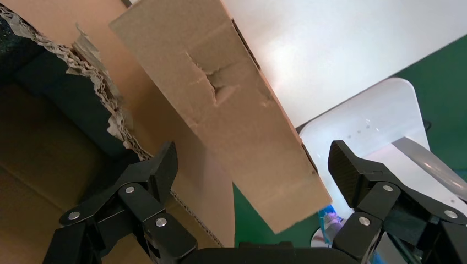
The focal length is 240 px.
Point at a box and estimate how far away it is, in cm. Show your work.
Location: (231, 83)
Endpoints: (195, 133), (265, 78)
Apparent size = sqrt((265 - 195)**2 + (133 - 78)**2) = 89 px
Real size ~ 4.8 cm
Depth = focal length * real size / apparent size = 240 * 4.8 / 89 = 12.9 cm
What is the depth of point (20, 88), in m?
0.387
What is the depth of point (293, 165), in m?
0.149
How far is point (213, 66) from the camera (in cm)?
11.8
